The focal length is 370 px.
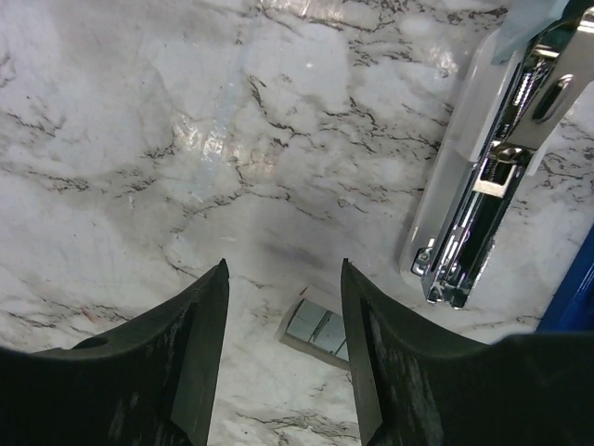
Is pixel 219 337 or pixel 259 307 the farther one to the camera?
pixel 259 307

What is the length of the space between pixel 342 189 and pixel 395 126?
0.03 m

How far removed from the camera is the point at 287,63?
0.14 meters

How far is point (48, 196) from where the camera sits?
0.592ft

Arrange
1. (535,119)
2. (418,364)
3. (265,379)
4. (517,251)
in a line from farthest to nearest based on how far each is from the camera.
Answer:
(265,379) → (517,251) → (535,119) → (418,364)

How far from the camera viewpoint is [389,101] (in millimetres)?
140

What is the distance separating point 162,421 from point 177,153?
11.4 centimetres

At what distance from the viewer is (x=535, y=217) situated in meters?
0.15

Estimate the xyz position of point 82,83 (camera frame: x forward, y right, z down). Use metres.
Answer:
(0.155, -0.093, -0.061)

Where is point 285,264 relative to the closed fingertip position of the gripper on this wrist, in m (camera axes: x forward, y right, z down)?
(0.027, -0.001, -0.001)

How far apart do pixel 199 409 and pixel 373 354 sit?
54 millimetres

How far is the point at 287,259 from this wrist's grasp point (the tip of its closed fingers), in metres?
0.03

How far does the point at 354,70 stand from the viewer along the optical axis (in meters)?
0.14

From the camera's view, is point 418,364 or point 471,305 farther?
point 471,305

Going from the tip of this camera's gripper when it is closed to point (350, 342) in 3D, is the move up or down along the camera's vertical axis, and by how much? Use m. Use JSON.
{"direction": "down", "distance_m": 0.020}

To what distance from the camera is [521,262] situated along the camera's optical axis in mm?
158

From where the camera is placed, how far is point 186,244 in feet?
0.59

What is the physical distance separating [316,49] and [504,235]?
108mm

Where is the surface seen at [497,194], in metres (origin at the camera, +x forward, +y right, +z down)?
(0.122, 0.067, -0.010)

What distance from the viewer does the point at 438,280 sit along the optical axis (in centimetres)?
13.4

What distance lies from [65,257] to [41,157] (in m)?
0.06

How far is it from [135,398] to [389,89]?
127 millimetres

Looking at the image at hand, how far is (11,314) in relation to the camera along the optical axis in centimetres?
21.9

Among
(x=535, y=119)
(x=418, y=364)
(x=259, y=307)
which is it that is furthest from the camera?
(x=259, y=307)

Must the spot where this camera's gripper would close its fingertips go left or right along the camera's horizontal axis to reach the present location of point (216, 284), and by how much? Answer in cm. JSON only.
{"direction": "left", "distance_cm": 2.3}

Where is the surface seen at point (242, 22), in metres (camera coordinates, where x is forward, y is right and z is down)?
(0.136, -0.021, -0.076)
